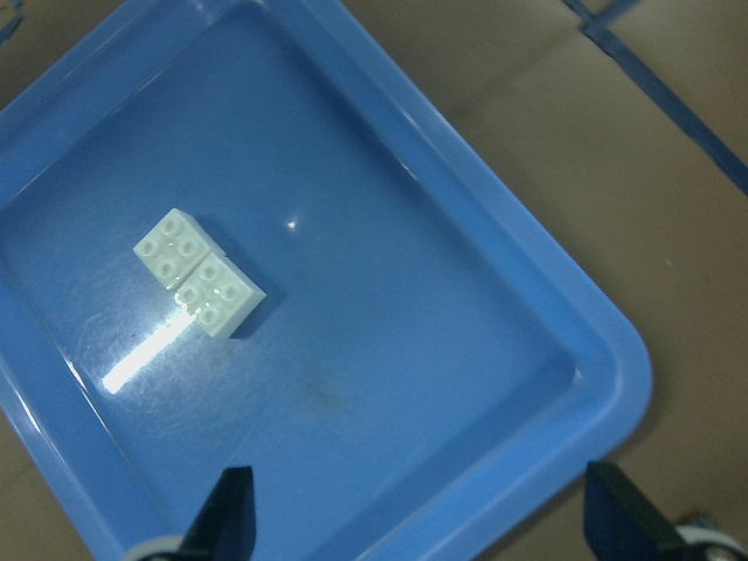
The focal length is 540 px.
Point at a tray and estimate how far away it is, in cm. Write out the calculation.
Position in the image: (429, 368)
Opposite edges: (59, 498), (463, 141)
Size in pixels = √((463 - 59)² + (498 - 141)²) = 539 px
Physical size ≈ 27.2 cm
Distance from the camera = focal length × physical size / size in pixels = 540 × 27.2 / 539 = 27.3 cm
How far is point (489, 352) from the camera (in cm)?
27.7
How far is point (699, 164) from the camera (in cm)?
27.1
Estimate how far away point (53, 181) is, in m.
0.333
